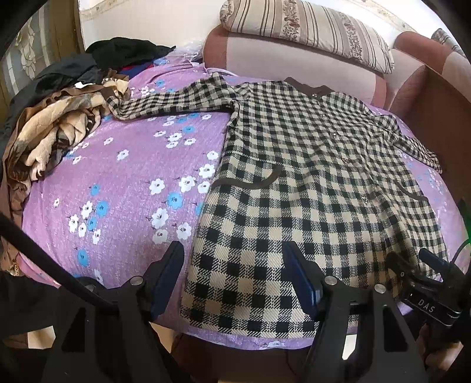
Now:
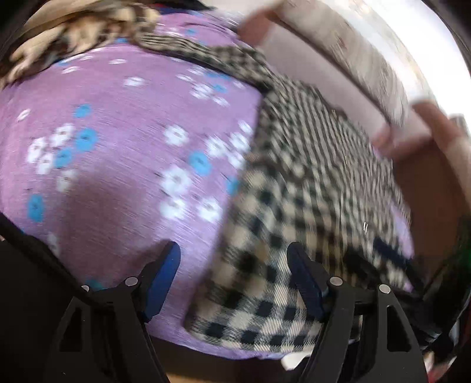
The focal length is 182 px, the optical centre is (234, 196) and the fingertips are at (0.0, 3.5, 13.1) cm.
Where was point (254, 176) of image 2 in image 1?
[211, 197]
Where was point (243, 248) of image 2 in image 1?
[203, 253]
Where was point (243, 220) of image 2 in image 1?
[202, 234]
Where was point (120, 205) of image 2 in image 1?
[129, 243]
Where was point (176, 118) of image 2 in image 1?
[156, 172]
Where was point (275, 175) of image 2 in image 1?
[229, 190]
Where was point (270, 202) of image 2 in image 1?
[226, 213]
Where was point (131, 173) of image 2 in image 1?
[132, 221]
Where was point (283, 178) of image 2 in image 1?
[240, 189]
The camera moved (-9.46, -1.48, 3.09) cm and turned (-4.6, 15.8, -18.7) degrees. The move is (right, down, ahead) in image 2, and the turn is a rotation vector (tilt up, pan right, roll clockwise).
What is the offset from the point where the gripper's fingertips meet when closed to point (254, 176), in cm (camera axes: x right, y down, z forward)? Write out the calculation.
Same point in image 1: (211, 197)
Lens distortion: small
With the camera's turn undone = (211, 197) rotated by (4.6, -15.8, 18.7) degrees = (161, 165)
Disparity in x = 161 − 254 = -93 px
Pixels from centre = 161 − 234 = -73 px
Depth = (focal length × move right − pixels from centre × move ahead) ÷ disparity = (182 × (-9.46) − (-73) × 3.09) ÷ (-93) = (-1721.72 − (-225.57)) ÷ (-93) = -1496.15 ÷ (-93) = 16.1 cm
Right of the camera = (x − centre x) × depth ÷ focal length = (254 − 234) × 16.1 ÷ 182 = 1.8 cm
Down from the camera = (y − centre y) × depth ÷ focal length = (176 − 196) × 16.1 ÷ 182 = -1.8 cm
Offset = (right, down, depth) − fingertips = (1.8, -1.8, 16.1) − (0.0, 3.5, 13.1) = (1.8, -5.3, 3.0) cm
Between the fingers? no
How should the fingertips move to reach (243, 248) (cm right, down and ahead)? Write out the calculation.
Same point in image 1: (203, 253)
Lens distortion: small
With the camera's turn undone = (203, 253) rotated by (4.6, -15.8, 18.7) degrees = (133, 220)
Disparity in x = 133 − 243 = -110 px
Pixels from centre = 133 − 234 = -101 px
Depth = (focal length × move right − pixels from centre × move ahead) ÷ disparity = (182 × (-9.46) − (-101) × 3.09) ÷ (-110) = (-1721.72 − (-312.09)) ÷ (-110) = -1409.63 ÷ (-110) = 12.8 cm
Right of the camera ≈ 0.7 cm
Down from the camera ≈ 3.8 cm
Offset = (right, down, depth) − fingertips = (0.7, 3.8, 12.8) − (0.0, 3.5, 13.1) = (0.7, 0.3, -0.3) cm
Between the fingers? yes
